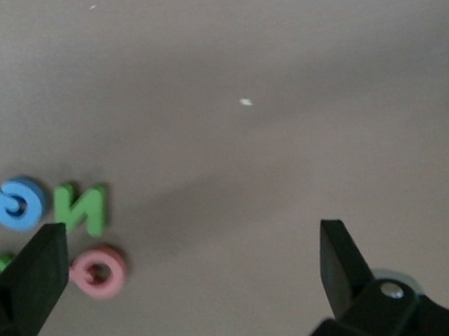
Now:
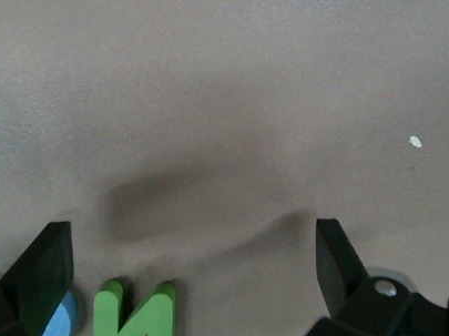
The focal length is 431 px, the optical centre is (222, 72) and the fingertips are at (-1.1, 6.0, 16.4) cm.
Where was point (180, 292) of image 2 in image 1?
[107, 191]
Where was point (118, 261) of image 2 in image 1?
[69, 170]
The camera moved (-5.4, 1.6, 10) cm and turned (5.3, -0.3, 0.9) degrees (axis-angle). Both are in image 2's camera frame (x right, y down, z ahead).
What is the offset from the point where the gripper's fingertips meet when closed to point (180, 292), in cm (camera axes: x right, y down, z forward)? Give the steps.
In image 1: (107, 191)
Lens distortion: small
Without the rotation = (107, 191) rotated by (-5.3, 0.3, -0.9) degrees = (108, 237)
Shift in x = 108 - 180 = -72 px
Pixels from centre = 108 - 222 = -114 px
Depth = (focal length × move right - pixels from centre × move ahead) / shift = (431 × (-5.4) - (-114) × 10) / (-72) = (-2327.4 - (-1140)) / (-72) = -1187.4 / (-72) = 16.5 cm
Right of the camera = (x - centre x) × depth / focal length = (180 - 222) × 16.5 / 431 = -1.6 cm
Down from the camera = (y - centre y) × depth / focal length = (292 - 72) × 16.5 / 431 = 8.4 cm
From the fingertips = (right, down, depth) - fingertips = (-1.6, 8.4, 16.5) - (-1.1, 6.0, 16.4) = (-0.5, 2.4, 0.1) cm
Is that point where the fingertips would close? no
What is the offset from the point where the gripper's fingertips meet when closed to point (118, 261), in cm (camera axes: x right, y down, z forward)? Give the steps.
In image 1: (69, 170)
Lens distortion: small
Without the rotation = (69, 170) rotated by (-5.3, 0.3, -0.9) degrees = (69, 215)
Shift in x = 69 - 118 = -49 px
Pixels from centre = 69 - 222 = -153 px
Depth = (focal length × move right - pixels from centre × move ahead) / shift = (431 × (-5.4) - (-153) × 10) / (-49) = (-2327.4 - (-1530)) / (-49) = -797.4 / (-49) = 16.3 cm
Right of the camera = (x - centre x) × depth / focal length = (118 - 222) × 16.3 / 431 = -3.9 cm
Down from the camera = (y - centre y) × depth / focal length = (261 - 72) × 16.3 / 431 = 7.1 cm
From the fingertips = (right, down, depth) - fingertips = (-3.9, 7.1, 16.3) - (-1.1, 6.0, 16.4) = (-2.8, 1.1, -0.1) cm
Is that point where the fingertips would close? maybe
